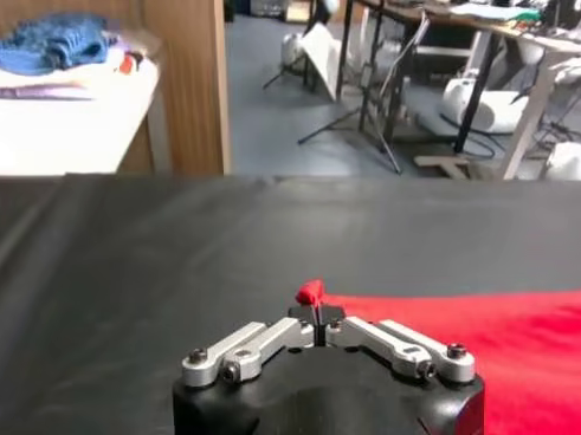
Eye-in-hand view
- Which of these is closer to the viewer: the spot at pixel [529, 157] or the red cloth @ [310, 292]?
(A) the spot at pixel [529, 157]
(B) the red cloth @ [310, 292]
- (B)
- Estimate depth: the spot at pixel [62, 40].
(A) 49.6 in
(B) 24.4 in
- (B)
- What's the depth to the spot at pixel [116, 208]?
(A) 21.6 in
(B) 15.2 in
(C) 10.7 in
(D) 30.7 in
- (B)
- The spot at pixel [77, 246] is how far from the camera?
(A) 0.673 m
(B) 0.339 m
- (B)
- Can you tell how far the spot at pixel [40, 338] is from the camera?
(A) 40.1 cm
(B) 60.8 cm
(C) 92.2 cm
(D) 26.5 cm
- (D)
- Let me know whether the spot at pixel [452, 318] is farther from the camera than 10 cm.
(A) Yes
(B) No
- (A)
